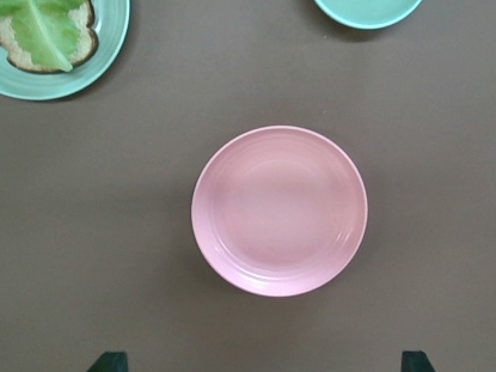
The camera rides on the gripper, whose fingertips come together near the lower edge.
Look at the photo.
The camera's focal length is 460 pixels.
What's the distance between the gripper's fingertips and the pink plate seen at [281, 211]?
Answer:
approx 38.4 centimetres
